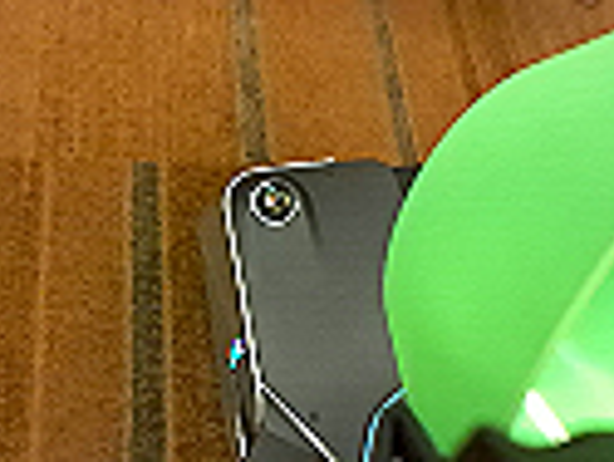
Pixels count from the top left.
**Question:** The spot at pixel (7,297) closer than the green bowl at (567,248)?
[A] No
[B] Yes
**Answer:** [A] No

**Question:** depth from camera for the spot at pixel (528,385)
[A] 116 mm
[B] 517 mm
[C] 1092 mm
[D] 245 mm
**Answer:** [A] 116 mm

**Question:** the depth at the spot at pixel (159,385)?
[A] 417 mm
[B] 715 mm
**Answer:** [B] 715 mm

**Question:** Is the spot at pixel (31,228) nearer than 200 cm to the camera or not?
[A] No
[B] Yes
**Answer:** [B] Yes

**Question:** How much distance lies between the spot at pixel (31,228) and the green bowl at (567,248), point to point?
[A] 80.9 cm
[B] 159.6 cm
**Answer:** [A] 80.9 cm

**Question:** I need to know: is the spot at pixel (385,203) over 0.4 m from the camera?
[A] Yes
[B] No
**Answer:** [A] Yes

